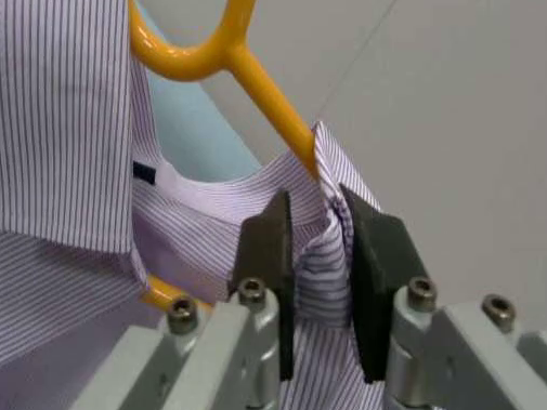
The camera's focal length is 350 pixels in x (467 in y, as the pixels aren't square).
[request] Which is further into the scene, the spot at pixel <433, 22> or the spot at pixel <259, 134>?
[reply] the spot at pixel <259, 134>
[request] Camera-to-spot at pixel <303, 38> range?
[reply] 54.4 cm
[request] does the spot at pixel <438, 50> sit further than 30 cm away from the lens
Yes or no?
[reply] yes
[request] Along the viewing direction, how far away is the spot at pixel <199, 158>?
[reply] 52.0 cm
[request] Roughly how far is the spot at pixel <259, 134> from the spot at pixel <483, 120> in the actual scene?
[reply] 33.9 cm
